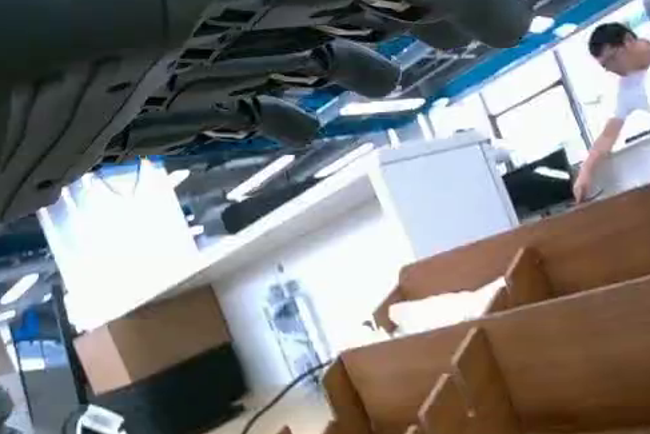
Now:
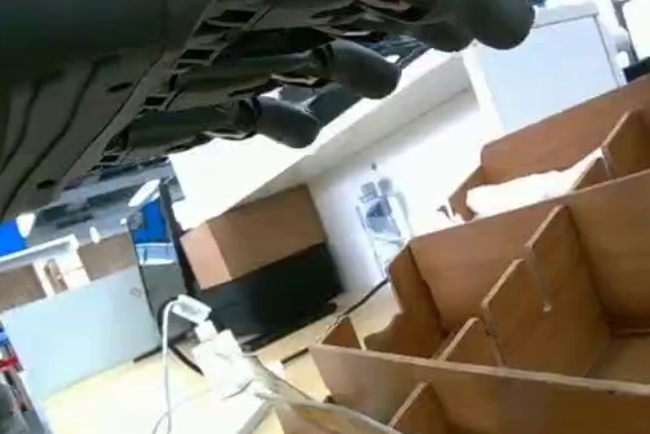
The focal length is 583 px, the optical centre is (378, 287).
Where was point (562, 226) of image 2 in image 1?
[478, 344]
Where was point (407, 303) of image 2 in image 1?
[341, 412]
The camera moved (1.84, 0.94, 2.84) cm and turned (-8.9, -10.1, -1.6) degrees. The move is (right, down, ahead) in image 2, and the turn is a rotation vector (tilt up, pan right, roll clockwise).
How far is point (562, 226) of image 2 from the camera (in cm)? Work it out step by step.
In image 1: (478, 344)
Lens distortion: small
Without the rotation = (478, 344) rotated by (8.9, 10.1, 1.6) degrees = (587, 258)
Disparity in y = 258 - 226 = 32 px
Pixels from centre = 258 - 287 = -29 px
Depth = (focal length · move down - pixels from centre · move ahead) / disparity = (583 · 0.94 - (-29) · 2.84) / 32 = (548.02 - (-82.36)) / 32 = 630.38 / 32 = 19.7 cm
